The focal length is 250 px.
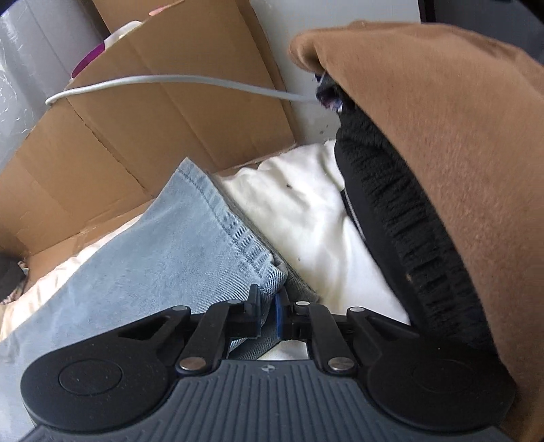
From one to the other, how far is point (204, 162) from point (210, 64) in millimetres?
135

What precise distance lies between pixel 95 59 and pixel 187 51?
110mm

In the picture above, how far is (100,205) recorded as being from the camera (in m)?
0.36

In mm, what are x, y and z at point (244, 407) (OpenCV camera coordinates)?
(-6, 37, 43)

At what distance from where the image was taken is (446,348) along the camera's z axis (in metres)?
0.06

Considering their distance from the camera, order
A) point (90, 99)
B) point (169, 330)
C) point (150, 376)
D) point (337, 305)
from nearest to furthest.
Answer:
1. point (150, 376)
2. point (169, 330)
3. point (337, 305)
4. point (90, 99)

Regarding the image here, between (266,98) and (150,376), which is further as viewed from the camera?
(266,98)

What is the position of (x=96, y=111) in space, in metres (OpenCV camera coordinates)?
(-0.219, -0.150, 0.233)

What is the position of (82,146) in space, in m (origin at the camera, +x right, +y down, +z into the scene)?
(-0.268, -0.121, 0.268)

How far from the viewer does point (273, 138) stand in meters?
0.30

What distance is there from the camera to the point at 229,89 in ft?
0.80

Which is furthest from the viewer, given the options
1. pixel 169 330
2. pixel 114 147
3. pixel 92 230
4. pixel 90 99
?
pixel 92 230

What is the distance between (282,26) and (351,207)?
0.640 ft

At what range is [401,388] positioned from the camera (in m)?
0.04

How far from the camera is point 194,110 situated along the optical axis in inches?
10.15

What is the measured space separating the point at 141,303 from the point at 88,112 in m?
0.25

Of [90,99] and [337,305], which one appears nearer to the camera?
[337,305]

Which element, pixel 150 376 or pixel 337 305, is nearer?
pixel 150 376

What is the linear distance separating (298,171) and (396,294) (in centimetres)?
14.8

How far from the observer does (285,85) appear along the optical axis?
0.820 ft

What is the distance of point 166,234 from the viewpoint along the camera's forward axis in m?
0.24

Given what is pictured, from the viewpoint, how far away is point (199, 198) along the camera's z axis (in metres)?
0.24

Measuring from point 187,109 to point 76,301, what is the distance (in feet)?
0.92
